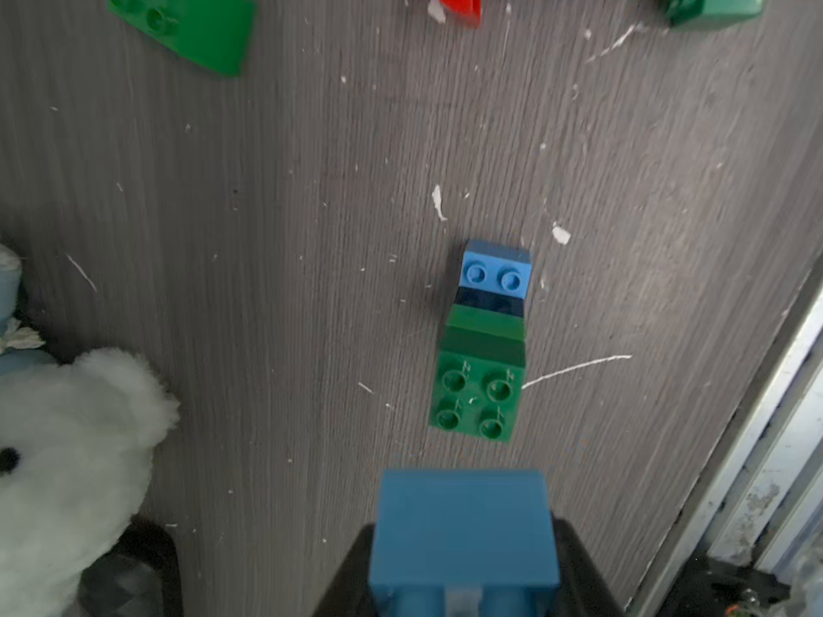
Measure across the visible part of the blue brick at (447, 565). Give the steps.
Physical size ≈ 3.1 cm
Endpoints: (371, 565), (558, 566)
Size in the image = √((558 − 371)² + (566 − 565)²) = 187 px
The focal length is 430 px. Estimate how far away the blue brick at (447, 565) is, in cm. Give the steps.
Depth = focal length × physical size ÷ size in the image = 430 × 3.1 ÷ 187 = 7.1 cm
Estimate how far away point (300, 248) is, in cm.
22.8
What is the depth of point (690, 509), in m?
0.26
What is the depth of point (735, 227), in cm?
19.9
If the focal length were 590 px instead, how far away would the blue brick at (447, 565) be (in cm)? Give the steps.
Depth = focal length × physical size ÷ size in the image = 590 × 3.1 ÷ 187 = 9.8 cm
